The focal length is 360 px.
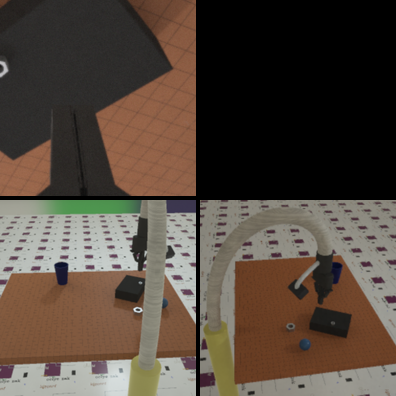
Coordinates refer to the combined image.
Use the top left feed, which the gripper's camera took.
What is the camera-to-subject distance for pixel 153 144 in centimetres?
37.7

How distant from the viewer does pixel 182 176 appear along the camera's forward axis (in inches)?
16.45

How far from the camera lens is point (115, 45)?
0.776 ft

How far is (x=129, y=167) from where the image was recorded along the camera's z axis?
39.7 centimetres
